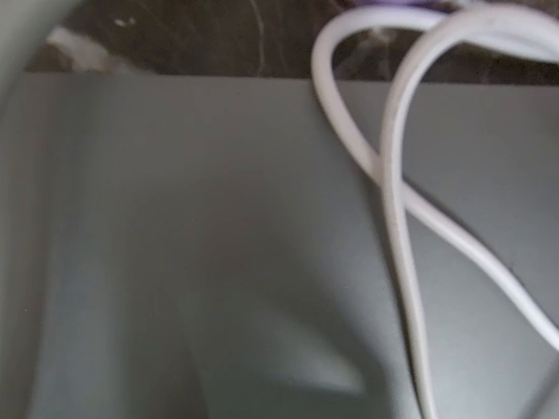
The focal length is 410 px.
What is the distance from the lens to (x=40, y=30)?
0.233ft

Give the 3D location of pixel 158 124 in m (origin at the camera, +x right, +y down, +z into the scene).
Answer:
(-0.024, -0.016, 0.087)

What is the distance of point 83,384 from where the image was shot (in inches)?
3.51

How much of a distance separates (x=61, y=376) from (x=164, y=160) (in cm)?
4.8

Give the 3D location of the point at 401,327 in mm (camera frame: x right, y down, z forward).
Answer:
(31, 28, 98)

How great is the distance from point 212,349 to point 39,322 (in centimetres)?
3.5

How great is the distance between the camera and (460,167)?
96 mm

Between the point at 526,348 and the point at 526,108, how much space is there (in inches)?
2.31

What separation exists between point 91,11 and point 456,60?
8.7cm

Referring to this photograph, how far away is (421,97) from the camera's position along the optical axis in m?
0.093

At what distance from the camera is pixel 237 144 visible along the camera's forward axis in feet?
0.293

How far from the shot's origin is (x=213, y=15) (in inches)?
3.92

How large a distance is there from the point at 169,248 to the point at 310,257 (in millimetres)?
30

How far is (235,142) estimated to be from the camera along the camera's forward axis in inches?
3.51

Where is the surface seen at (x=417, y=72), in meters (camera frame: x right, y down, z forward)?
(0.028, -0.026, 0.084)

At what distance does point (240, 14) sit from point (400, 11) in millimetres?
37

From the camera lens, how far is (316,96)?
90mm

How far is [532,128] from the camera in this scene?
9.8 centimetres
